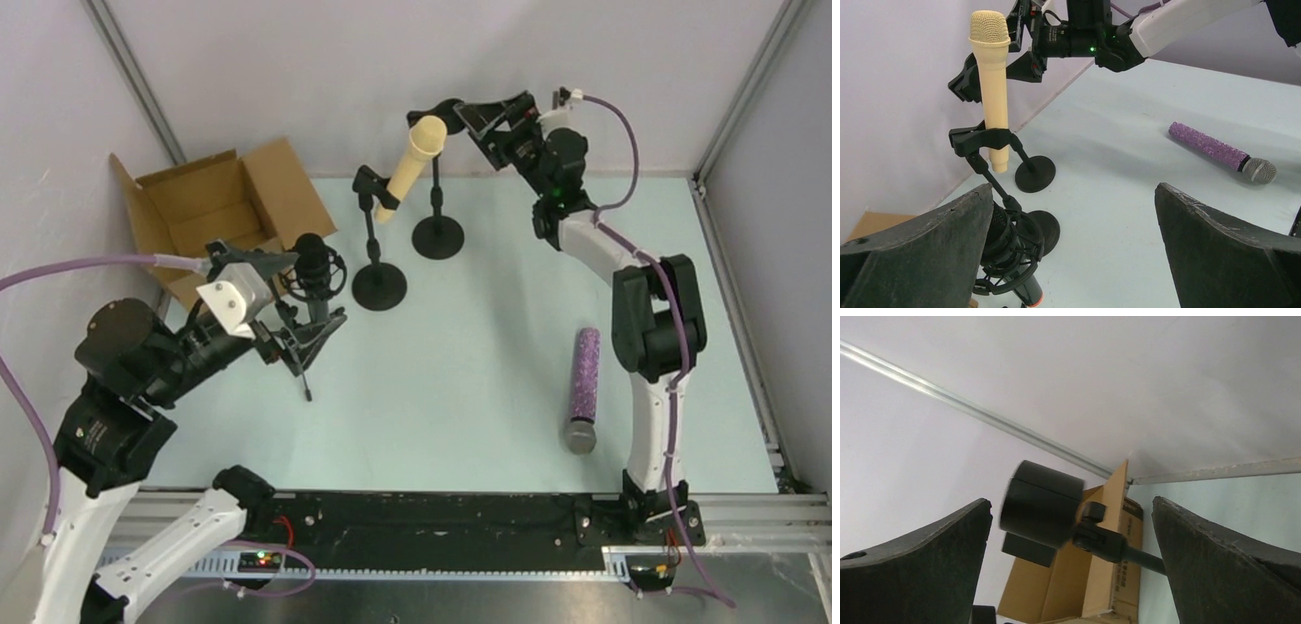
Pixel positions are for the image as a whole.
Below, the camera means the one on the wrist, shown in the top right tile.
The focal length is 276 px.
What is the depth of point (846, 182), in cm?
58.9
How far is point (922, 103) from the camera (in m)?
0.648
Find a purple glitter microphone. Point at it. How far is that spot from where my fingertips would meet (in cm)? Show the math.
Where the fingertips would meet: at (1072, 189), depth: about 14.9 cm
Purple glitter microphone: at (1216, 148), depth: about 59.7 cm
Forward = object depth - fingertip depth = 59.7 - 14.9 = 44.8 cm
Right of the fingertips: about 30.6 cm
Down from the fingertips: about -3.2 cm
Total distance = sqrt(forward^2 + right^2 + down^2) = sqrt(44.8^2 + 30.6^2 + (-3.2)^2) = 54.3 cm
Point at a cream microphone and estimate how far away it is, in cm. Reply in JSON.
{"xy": [993, 83], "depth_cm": 36.0}
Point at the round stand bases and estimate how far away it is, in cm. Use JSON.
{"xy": [1035, 175], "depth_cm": 70.3}
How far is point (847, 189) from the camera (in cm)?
59.4
